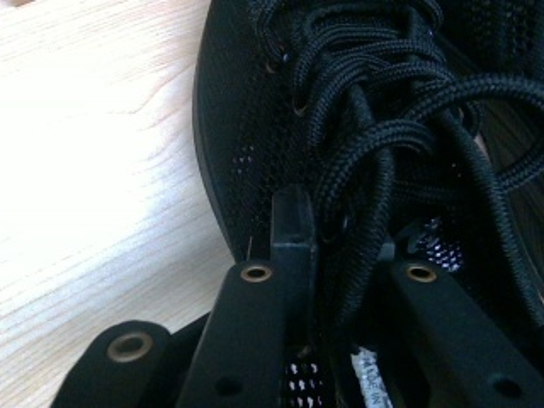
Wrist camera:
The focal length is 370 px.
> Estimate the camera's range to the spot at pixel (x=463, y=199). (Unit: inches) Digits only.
3.5
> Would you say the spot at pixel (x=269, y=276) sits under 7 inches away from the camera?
Yes
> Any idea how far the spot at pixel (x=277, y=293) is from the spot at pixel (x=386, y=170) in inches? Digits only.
1.4
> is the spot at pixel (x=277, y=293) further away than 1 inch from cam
Yes
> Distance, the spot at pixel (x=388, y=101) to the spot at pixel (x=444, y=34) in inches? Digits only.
3.9
